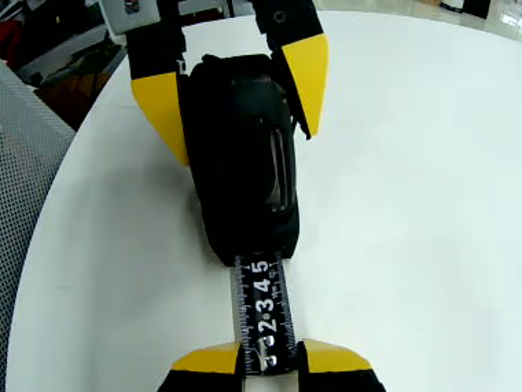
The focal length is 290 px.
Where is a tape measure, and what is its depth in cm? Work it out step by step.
Pixel: (263, 301)
Endpoints: (237, 318), (289, 311)
Apparent size = √((289 - 237)² + (318 - 311)²) = 52 px
Real size ≈ 2.3 cm
Depth = focal length · real size / apparent size = 290 · 2.3 / 52 = 12.8 cm
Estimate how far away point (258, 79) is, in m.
0.108
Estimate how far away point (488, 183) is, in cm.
17.4
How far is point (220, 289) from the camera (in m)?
0.146
